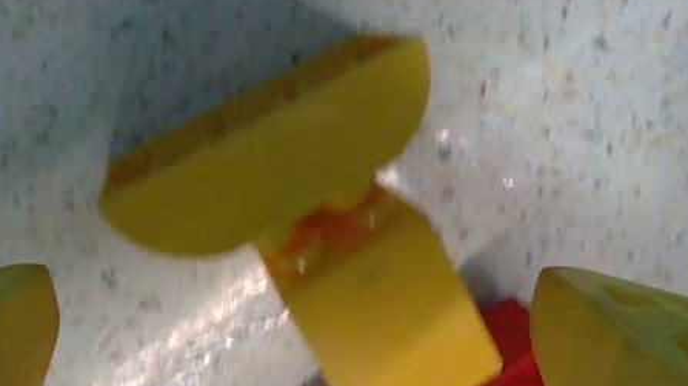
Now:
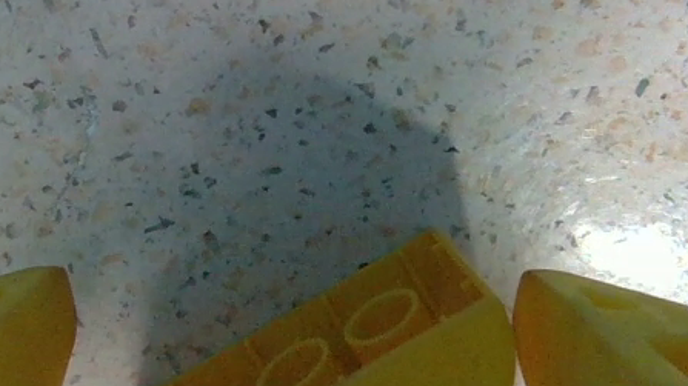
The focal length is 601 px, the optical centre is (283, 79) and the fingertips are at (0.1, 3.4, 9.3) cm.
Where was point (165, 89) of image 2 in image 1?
out of view
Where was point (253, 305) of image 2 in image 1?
[205, 91]
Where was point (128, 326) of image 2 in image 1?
[98, 116]
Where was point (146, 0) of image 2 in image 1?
out of view
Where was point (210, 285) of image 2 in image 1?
[168, 77]
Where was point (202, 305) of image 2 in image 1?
[162, 95]
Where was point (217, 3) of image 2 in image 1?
out of view
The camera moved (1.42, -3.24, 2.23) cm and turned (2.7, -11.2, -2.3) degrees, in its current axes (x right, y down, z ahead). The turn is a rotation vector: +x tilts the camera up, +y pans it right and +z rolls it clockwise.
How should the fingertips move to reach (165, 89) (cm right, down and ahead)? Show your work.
Same point in image 1: out of view, so can't triangulate
Depth ≈ 10.7 cm
Right of the camera = (x - centre x) · depth / focal length = (165 - 283) · 10.7 / 601 = -2.1 cm
Down from the camera = (y - centre y) · depth / focal length = (89 - 79) · 10.7 / 601 = 0.2 cm
Offset = (right, down, depth) - fingertips = (-2.1, 0.2, 10.7) - (0.1, 3.4, 9.3) = (-2.2, -3.2, 1.4) cm
Between the fingers? no
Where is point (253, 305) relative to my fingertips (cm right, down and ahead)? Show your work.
Same point in image 1: (205, 91)
Lens distortion: small
Corrected for the turn = (205, 91) rotated by (-2.7, 11.2, 2.3) degrees = (322, 119)
Shift in y = 119 - 305 = -186 px
Pixels from centre = 119 - 79 = 40 px
Depth = (focal length · move down - pixels from centre · move ahead) / shift = (601 · (-3.24) - 40 · 2.23) / (-186) = (-1947.24 - 89.2) / (-186) = -2036.44 / (-186) = 10.9 cm
Right of the camera = (x - centre x) · depth / focal length = (253 - 283) · 10.9 / 601 = -0.5 cm
Down from the camera = (y - centre y) · depth / focal length = (305 - 79) · 10.9 / 601 = 4.1 cm
Offset = (right, down, depth) - fingertips = (-0.5, 4.1, 10.9) - (0.1, 3.4, 9.3) = (-0.6, 0.7, 1.6) cm
Between the fingers? maybe
